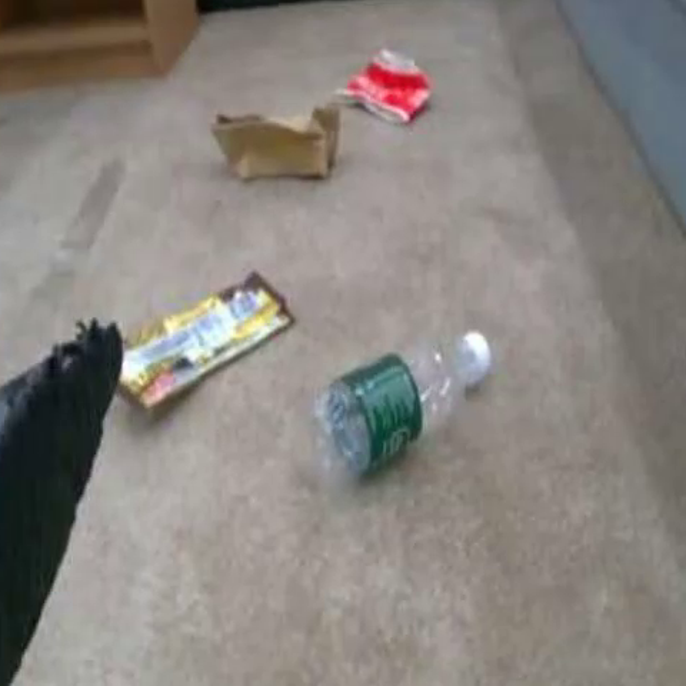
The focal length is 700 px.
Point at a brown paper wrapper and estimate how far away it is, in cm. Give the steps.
Pixel: (259, 146)
Edge pixels: (222, 151), (337, 140)
Span in the image = √((337 − 222)² + (151 − 140)²) = 116 px
Physical span ≈ 16.7 cm
Depth = focal length × physical span / span in the image = 700 × 16.7 / 116 = 100.8 cm
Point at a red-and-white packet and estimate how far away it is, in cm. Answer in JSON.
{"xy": [392, 89], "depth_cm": 116.5}
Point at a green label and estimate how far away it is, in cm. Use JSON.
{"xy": [382, 385], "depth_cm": 54.7}
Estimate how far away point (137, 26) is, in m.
1.39
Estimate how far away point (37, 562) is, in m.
0.09
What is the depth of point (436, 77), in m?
1.25
